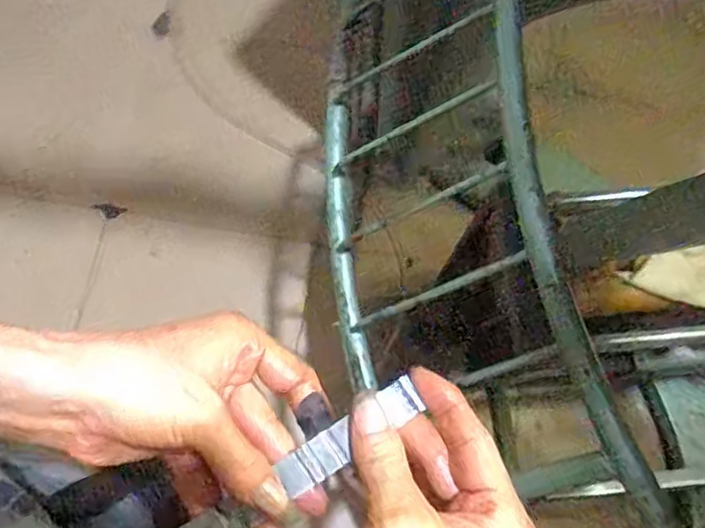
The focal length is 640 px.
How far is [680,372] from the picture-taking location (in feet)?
4.414

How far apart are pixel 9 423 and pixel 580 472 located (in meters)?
0.850

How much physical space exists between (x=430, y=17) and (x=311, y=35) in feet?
3.757

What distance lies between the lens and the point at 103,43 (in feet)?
5.585

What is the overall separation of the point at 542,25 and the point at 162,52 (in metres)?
1.356

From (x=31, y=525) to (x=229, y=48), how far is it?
152.4cm

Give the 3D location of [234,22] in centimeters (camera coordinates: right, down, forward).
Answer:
(-31.4, -64.4, 169.7)

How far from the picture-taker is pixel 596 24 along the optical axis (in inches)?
22.79

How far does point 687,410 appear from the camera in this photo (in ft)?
4.467

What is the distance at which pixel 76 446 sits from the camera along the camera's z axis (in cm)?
28.2

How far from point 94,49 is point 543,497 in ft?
5.051

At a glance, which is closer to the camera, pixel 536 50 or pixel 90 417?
pixel 90 417

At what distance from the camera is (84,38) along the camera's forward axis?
170.4cm

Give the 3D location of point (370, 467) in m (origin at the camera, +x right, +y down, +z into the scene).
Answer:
(0.008, 0.093, 0.291)

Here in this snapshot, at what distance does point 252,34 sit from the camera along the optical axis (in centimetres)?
168.6

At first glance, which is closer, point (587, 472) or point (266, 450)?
point (266, 450)

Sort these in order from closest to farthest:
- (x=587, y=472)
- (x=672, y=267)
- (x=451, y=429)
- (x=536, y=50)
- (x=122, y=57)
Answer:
(x=451, y=429), (x=536, y=50), (x=672, y=267), (x=587, y=472), (x=122, y=57)

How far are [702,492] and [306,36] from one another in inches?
56.29

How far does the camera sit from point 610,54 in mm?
587

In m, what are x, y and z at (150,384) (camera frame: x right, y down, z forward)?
(-0.088, 0.052, 0.277)

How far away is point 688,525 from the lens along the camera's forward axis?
54.18 inches

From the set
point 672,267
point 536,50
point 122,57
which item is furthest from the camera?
point 122,57

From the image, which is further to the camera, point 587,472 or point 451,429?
point 587,472
